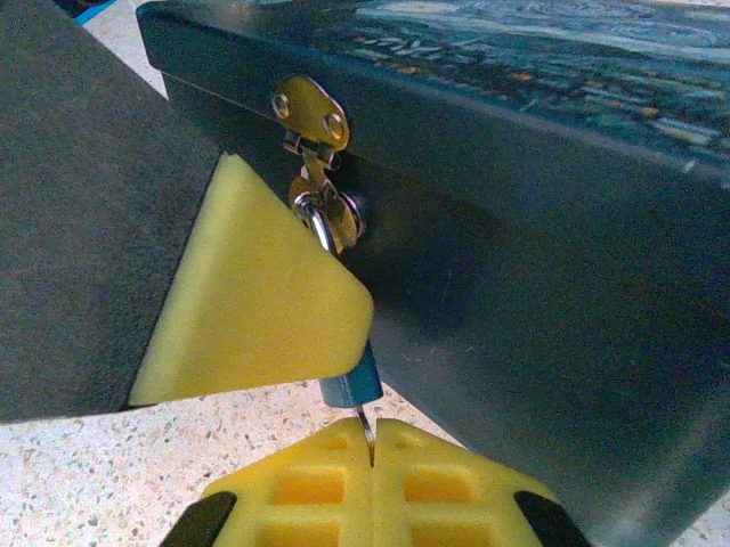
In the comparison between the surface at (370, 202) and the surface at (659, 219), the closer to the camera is the surface at (659, 219).
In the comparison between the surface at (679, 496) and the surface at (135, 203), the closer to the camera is the surface at (135, 203).
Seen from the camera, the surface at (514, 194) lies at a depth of 6.5 centimeters.
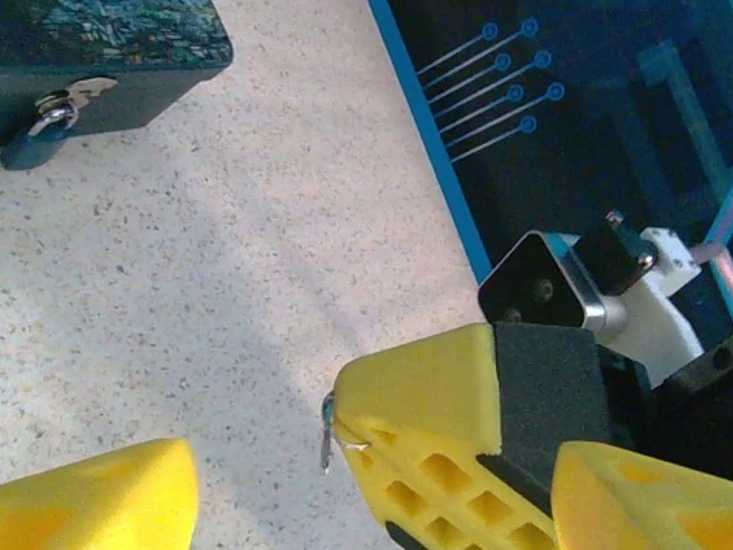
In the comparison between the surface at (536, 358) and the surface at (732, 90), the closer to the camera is the surface at (536, 358).
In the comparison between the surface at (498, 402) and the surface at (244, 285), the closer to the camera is the surface at (498, 402).
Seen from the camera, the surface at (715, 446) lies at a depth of 13.9 centimeters.
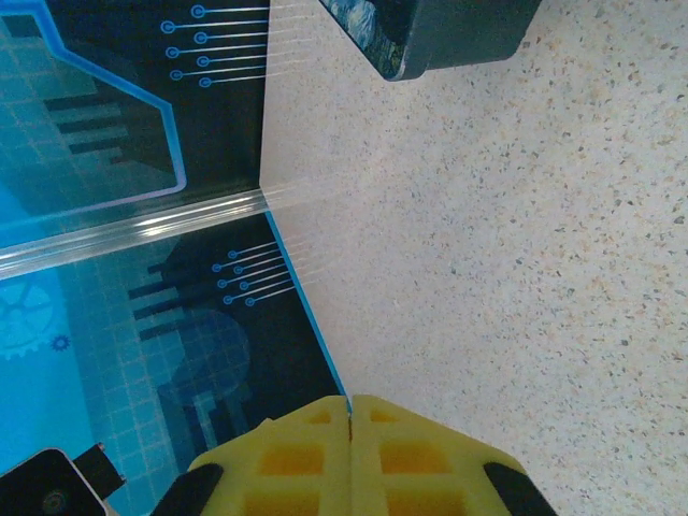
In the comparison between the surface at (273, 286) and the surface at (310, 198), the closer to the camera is the surface at (310, 198).
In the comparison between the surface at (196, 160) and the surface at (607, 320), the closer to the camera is the surface at (607, 320).
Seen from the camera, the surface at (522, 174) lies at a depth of 24.4 centimeters.
